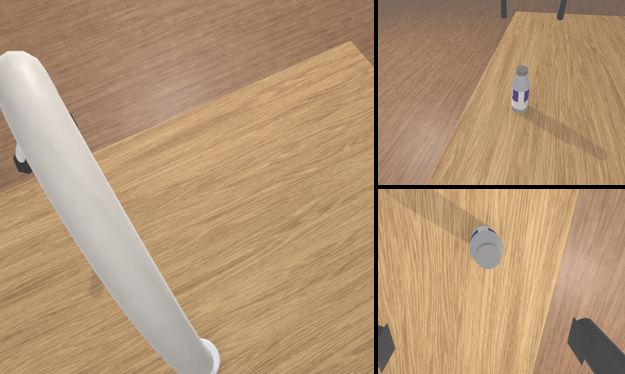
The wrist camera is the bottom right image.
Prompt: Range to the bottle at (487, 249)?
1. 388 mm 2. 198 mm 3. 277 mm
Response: 2

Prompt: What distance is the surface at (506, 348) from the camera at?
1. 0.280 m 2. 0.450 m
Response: 2

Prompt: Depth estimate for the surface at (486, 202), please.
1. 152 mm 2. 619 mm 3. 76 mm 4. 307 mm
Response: 4

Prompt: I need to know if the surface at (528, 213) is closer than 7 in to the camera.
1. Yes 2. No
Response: 2

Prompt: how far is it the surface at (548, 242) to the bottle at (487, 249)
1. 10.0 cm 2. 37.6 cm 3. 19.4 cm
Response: 3

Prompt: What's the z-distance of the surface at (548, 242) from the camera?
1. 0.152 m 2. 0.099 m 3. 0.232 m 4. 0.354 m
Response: 4

